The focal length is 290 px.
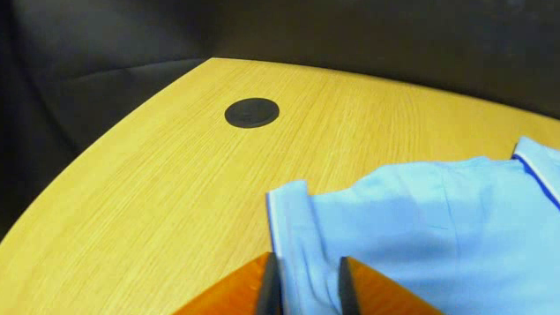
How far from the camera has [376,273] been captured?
0.397 feet

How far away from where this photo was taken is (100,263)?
0.144 m

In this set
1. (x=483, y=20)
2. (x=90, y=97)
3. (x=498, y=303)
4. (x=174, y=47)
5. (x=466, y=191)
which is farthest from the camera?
(x=90, y=97)

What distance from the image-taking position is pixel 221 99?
28.1 centimetres

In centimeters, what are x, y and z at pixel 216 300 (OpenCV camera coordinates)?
(-2.7, 6.6, 10.0)

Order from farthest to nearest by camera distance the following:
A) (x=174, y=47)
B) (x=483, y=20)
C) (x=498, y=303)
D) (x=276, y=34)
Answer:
(x=174, y=47) → (x=276, y=34) → (x=483, y=20) → (x=498, y=303)

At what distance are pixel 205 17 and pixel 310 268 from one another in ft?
1.101

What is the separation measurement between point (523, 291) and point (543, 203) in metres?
0.088

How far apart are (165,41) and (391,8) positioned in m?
0.293

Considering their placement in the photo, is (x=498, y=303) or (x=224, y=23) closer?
(x=498, y=303)

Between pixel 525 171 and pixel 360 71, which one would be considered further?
pixel 360 71

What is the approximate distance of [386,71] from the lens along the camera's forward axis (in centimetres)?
29.2

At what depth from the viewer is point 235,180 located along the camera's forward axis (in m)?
0.195

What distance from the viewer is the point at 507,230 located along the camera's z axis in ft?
0.443

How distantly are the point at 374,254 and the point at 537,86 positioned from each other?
0.983 feet

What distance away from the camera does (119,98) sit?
404 millimetres

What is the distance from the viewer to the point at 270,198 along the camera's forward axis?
17.3cm

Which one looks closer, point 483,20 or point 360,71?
point 483,20

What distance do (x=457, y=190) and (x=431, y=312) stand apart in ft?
0.377

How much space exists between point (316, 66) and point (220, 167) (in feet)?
0.643

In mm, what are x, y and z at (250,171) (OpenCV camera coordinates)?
(-21, 12, 201)

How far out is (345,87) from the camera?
0.284m

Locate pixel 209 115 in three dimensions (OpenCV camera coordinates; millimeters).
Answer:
(-68, -45, 260)
